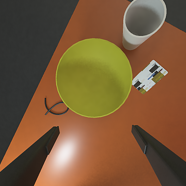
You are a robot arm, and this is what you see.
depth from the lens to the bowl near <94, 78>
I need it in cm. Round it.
28 cm
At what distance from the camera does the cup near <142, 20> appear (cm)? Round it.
20 cm
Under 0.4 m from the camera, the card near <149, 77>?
yes
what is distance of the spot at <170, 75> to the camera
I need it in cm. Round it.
24 cm
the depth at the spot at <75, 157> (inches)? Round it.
14 in
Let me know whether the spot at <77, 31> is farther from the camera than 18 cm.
yes
